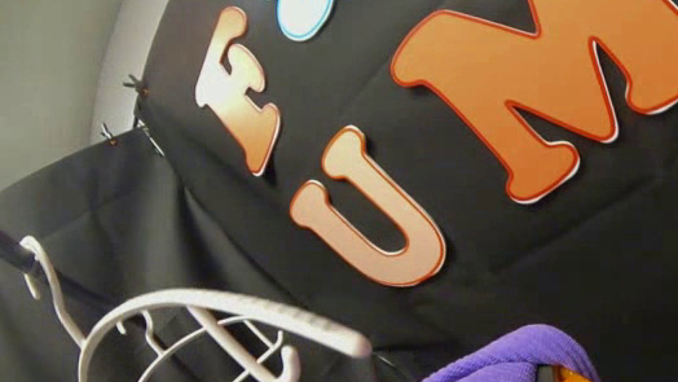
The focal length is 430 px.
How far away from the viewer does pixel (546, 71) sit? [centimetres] 44.1 cm
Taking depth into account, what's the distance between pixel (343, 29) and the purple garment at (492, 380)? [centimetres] 61.6 cm
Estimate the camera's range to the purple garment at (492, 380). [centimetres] 11.2 cm
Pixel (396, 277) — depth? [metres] 0.755 m
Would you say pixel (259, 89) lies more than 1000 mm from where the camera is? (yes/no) no
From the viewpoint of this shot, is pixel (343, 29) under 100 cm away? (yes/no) yes
